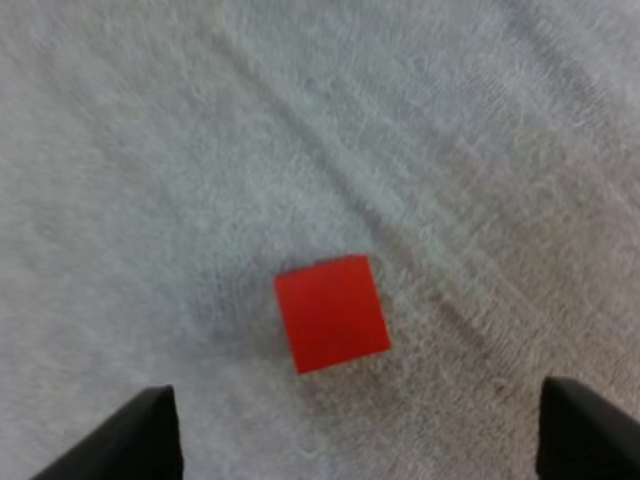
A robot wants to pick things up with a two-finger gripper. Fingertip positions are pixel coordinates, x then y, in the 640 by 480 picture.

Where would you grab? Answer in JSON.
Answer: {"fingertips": [[261, 321], [397, 286]]}

